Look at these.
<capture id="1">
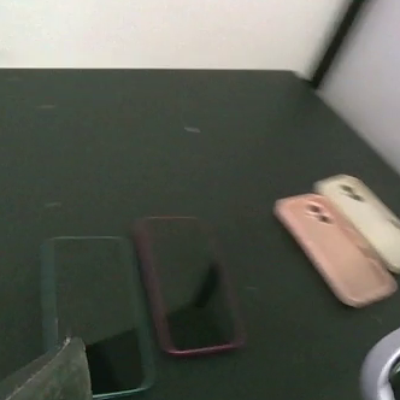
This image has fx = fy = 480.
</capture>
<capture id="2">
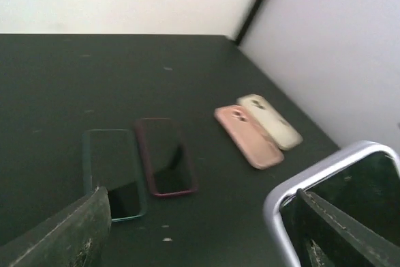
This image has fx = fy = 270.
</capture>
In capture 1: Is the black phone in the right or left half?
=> left
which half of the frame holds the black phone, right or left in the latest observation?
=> left
